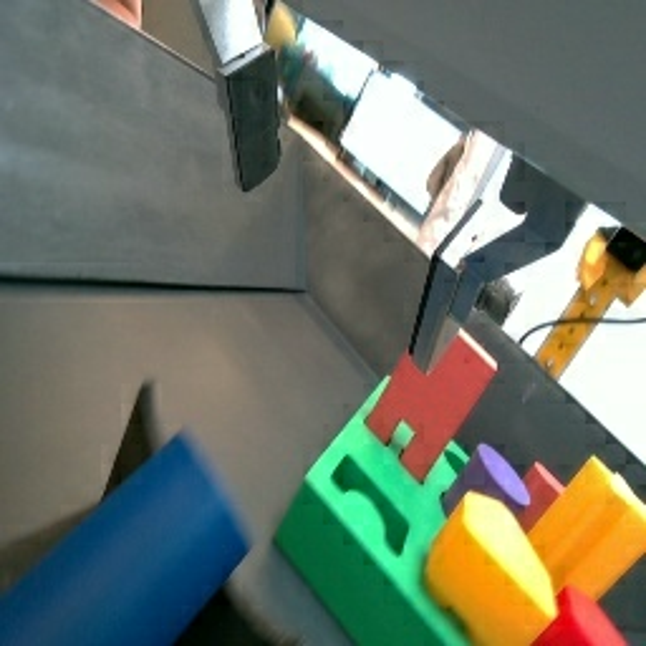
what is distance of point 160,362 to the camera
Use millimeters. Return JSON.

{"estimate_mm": 340}

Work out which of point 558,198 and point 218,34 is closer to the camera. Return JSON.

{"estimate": "point 558,198"}

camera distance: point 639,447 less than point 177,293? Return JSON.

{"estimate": false}

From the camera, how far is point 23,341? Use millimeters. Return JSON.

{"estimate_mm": 273}

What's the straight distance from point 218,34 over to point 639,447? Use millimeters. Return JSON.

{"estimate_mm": 2162}

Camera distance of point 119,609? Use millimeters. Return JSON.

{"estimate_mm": 135}

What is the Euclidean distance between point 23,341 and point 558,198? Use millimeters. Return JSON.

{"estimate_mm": 319}

